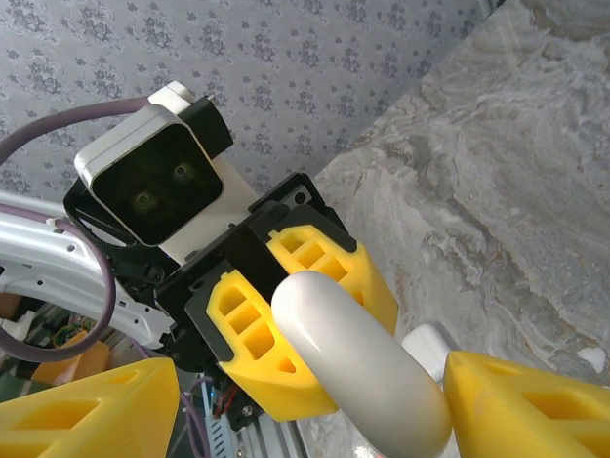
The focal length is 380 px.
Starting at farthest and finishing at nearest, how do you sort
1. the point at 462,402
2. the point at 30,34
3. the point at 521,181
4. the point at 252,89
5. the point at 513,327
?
the point at 252,89 → the point at 30,34 → the point at 521,181 → the point at 513,327 → the point at 462,402

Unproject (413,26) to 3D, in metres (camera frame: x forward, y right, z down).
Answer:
(0.736, 0.211, -0.394)

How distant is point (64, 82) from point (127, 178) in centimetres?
59.1

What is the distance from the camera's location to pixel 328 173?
2.403 ft

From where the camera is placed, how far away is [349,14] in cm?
68.5

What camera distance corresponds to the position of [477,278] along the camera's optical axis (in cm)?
43.0

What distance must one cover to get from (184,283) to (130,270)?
14.2 centimetres

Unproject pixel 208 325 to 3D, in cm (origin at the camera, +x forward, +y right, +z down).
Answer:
(14.2, -3.6, 3.6)

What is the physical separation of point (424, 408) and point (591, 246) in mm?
390

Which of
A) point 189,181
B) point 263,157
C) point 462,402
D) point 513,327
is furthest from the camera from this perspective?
point 263,157

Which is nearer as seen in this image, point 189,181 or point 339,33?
point 189,181

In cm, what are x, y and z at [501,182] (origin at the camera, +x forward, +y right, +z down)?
(48.3, 25.0, -6.0)

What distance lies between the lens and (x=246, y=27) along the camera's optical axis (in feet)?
2.100

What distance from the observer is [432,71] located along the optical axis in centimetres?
71.0

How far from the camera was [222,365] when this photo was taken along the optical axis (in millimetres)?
129

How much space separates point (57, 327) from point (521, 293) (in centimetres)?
122.8

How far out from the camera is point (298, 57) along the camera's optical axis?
0.693 metres

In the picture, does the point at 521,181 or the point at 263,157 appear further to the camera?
the point at 263,157

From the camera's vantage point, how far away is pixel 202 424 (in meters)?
0.567

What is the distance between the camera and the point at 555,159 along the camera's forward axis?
453 millimetres

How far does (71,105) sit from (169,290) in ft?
1.943

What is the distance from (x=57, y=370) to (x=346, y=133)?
828 millimetres

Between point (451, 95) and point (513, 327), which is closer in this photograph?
point (513, 327)
